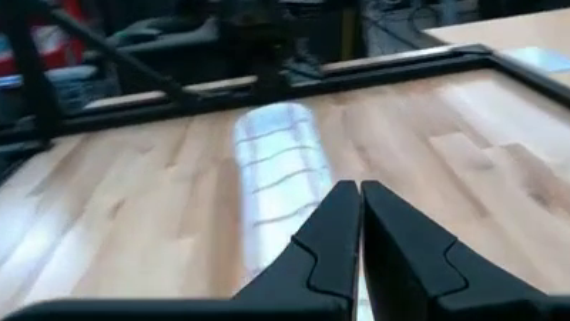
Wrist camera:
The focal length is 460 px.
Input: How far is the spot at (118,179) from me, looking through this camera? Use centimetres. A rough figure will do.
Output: 58 cm.
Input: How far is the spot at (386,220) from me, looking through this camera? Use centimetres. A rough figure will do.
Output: 8 cm.
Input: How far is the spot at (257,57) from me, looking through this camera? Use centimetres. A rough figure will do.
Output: 72 cm.
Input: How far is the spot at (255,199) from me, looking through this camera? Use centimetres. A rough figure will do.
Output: 45 cm.
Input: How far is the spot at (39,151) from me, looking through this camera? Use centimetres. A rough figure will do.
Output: 72 cm.
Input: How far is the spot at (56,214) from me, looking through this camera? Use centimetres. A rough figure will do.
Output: 52 cm.
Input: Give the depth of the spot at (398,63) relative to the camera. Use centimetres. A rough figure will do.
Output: 80 cm.
